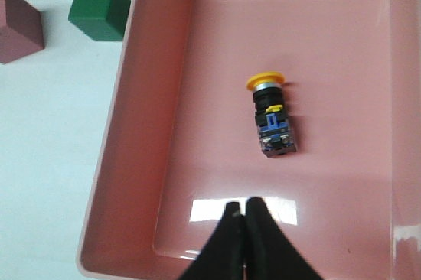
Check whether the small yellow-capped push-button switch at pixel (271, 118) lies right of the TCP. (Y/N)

Y

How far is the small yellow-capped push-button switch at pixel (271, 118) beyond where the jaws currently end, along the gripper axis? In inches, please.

Around 7.9 in

